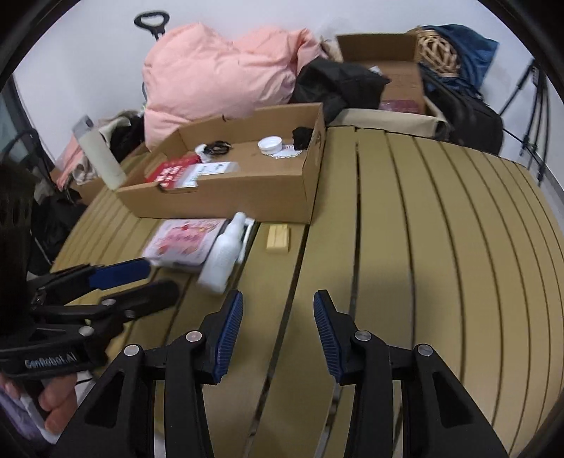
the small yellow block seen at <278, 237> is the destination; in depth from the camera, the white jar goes closer
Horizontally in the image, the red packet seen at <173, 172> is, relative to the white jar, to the left.
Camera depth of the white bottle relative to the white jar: closer.
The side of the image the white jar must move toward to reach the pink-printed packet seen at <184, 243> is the left.
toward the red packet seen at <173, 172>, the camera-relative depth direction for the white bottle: farther
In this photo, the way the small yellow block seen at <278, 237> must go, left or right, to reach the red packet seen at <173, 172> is left.
